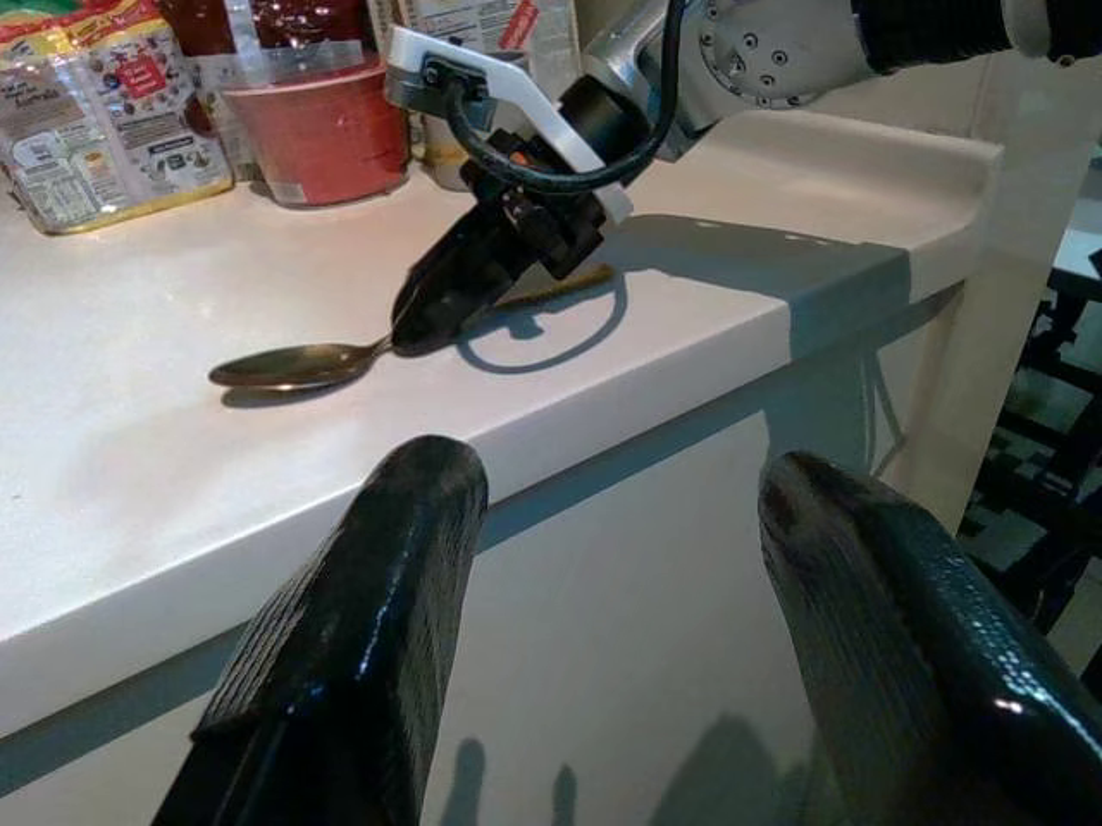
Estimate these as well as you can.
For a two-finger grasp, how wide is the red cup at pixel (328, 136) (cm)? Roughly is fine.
Roughly 10 cm.
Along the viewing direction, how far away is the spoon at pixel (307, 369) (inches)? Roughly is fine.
Roughly 12 in.
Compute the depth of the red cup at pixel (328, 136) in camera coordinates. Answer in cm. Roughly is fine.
Roughly 47 cm.
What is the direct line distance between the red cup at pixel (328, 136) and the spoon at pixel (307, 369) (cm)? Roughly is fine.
Roughly 25 cm.
